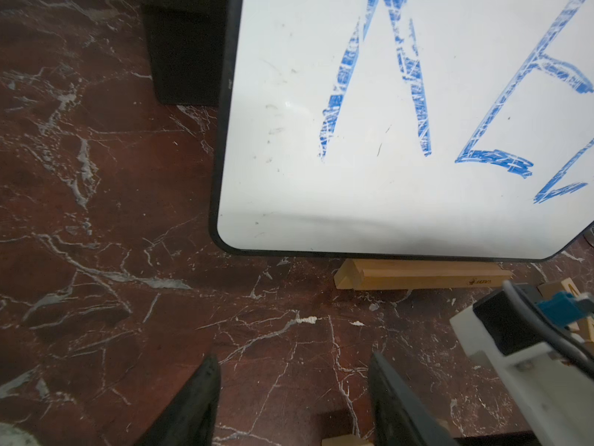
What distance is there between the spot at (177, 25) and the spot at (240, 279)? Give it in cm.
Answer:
20.5 centimetres.
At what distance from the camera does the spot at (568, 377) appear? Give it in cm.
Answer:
13.1 centimetres.
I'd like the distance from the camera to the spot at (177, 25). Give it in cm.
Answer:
20.0 centimetres.
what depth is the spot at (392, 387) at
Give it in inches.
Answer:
3.0 inches.
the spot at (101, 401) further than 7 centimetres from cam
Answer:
Yes.
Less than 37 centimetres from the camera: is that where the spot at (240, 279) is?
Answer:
Yes.
